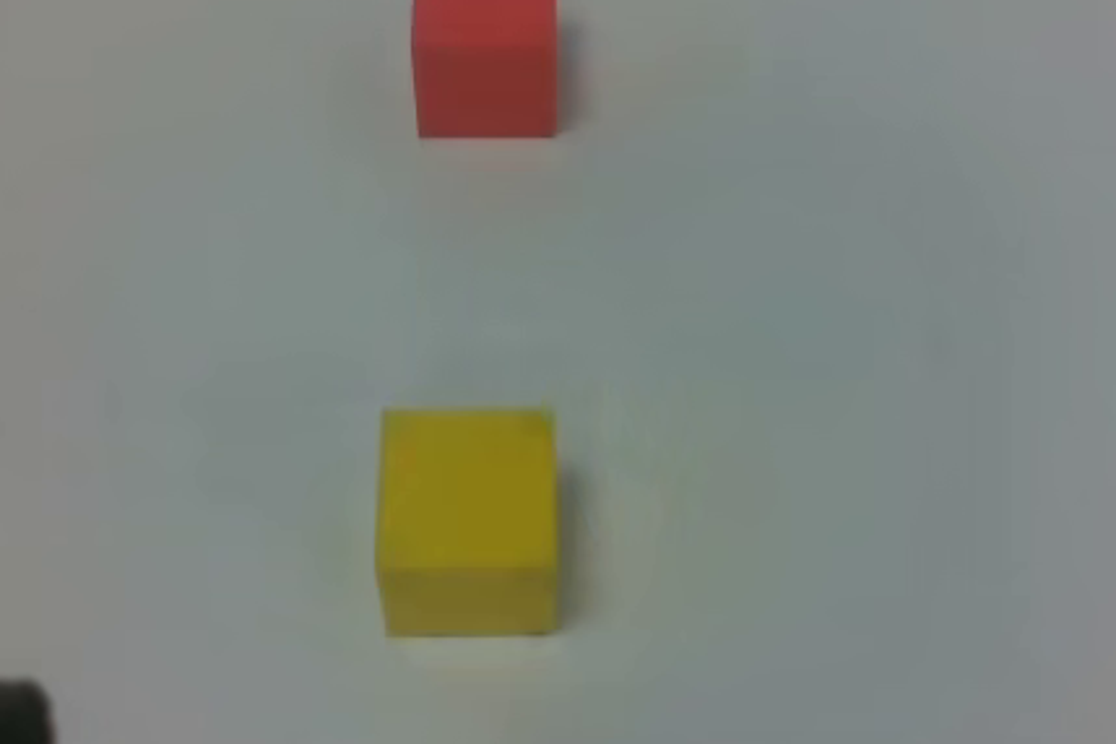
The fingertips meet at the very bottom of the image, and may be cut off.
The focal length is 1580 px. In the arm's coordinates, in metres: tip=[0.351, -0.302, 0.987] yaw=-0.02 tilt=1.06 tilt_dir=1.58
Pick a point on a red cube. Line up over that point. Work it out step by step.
Red cube: pixel (485, 32)
Where the gripper would land: below the picture
Error right in the picture: about -0.017 m
Error up in the picture: about 0.281 m
Picture right, in the arm's axes = (cos(yaw), sin(yaw)) = (cos(-0.02), sin(-0.02)) = (1.000, -0.020)
Picture up, in the arm's axes = (-sin(yaw), cos(yaw)) = (0.020, 1.000)
Move = error right * picture right + error up * picture up = -0.017 * (1.000, -0.020) + 0.281 * (0.020, 1.000) = (-0.011, 0.281) m
Goal = tip + move = (0.351, -0.302) + (-0.011, 0.281) = (0.340, -0.021) m
Length of the move = sqrt((-0.011)^2 + 0.281^2) = 0.281 m
Lined up before the move (within 0.02 m)? 0.281 >= 0.02, so no
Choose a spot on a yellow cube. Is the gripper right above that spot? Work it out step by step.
Yellow cube: pixel (466, 518)
Where the gripper would land: below the picture
Error right in the picture: about -0.020 m
Error up in the picture: about 0.134 m
Picture right, in the arm's axes = (cos(yaw), sin(yaw)) = (cos(-0.02), sin(-0.02)) = (1.000, -0.020)
Picture up, in the arm's axes = (-sin(yaw), cos(yaw)) = (0.020, 1.000)
Move = error right * picture right + error up * picture up = -0.020 * (1.000, -0.020) + 0.134 * (0.020, 1.000) = (-0.017, 0.134) m
Goal = tip + move = (0.351, -0.302) + (-0.017, 0.134) = (0.334, -0.168) m
Length of the move = sqrt((-0.017)^2 + 0.134^2) = 0.135 m
Lined up (within 0.02 m)? 0.135 >= 0.02, so no
